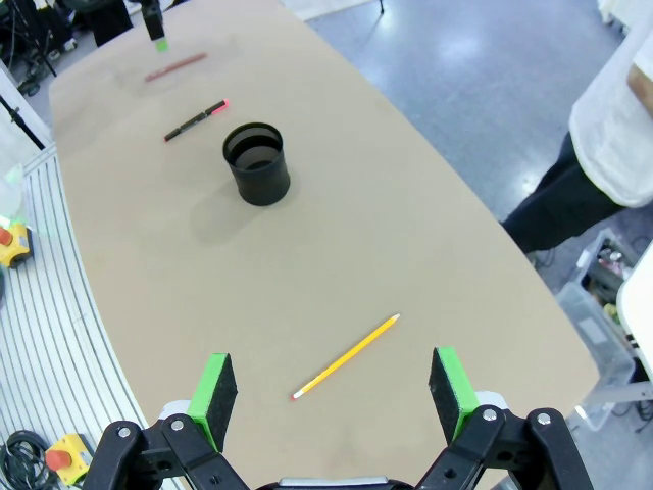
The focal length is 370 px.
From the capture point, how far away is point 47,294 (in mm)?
641

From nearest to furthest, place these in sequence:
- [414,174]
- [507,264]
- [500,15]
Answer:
[507,264], [414,174], [500,15]

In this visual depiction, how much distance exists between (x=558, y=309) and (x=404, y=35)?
2.150 m

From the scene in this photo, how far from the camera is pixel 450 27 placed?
82.41 inches

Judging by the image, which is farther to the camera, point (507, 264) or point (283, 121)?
point (283, 121)

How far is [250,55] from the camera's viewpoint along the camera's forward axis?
675mm

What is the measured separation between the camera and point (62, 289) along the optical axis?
0.644 meters

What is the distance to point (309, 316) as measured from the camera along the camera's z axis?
49.4cm

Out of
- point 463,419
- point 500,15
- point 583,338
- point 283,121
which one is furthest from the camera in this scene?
point 500,15

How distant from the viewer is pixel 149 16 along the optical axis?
495 millimetres

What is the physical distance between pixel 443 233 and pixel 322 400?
0.968 ft

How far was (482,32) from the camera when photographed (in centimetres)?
209.1

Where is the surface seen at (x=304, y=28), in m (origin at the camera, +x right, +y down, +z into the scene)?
(-0.049, -0.495, 0.706)

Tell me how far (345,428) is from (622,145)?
29.95 inches

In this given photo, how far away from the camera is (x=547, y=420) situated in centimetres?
9.1

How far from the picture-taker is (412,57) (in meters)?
1.962

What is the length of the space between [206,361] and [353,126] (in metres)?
0.440

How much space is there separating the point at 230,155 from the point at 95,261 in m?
0.289

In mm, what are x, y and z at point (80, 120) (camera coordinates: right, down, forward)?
(-526, -284, 631)

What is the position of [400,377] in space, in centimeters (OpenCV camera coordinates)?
(9.7, 16.2, 46.5)

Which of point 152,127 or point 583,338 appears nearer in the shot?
point 152,127

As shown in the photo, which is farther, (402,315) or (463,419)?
(402,315)

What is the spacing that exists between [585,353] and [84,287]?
0.922 m
